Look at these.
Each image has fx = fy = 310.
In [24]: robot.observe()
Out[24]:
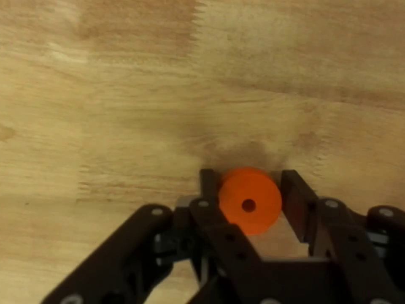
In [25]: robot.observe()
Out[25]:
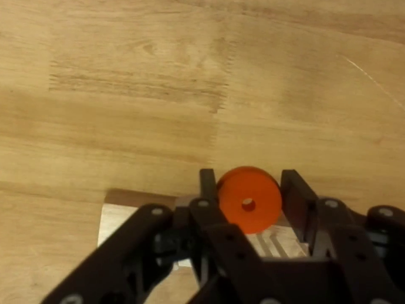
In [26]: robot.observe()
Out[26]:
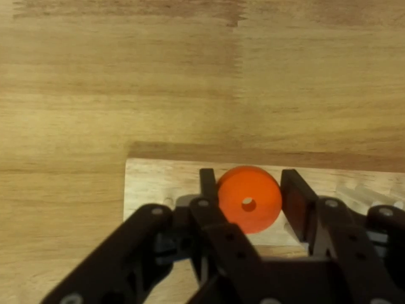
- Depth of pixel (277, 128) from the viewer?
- I'd say 0.21 metres.
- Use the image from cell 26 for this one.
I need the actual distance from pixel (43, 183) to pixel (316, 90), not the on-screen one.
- It comes to 0.19 metres.
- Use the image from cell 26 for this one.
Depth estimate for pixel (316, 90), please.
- It's about 0.21 metres away.
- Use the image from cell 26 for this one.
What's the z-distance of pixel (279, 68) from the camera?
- Roughly 0.20 metres from the viewpoint.
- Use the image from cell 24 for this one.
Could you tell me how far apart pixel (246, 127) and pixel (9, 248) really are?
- Roughly 0.15 metres.
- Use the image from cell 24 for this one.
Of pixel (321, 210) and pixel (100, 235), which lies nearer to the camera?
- Pixel (321, 210) is closer.
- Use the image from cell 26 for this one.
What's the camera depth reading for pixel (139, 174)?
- It's roughly 0.19 metres from the lens.
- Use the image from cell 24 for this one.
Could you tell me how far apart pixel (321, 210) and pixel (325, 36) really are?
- Best guess: 0.09 metres.
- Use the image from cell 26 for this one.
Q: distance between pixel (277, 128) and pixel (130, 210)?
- The distance is about 0.11 metres.
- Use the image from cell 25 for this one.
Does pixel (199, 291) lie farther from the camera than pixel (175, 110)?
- no
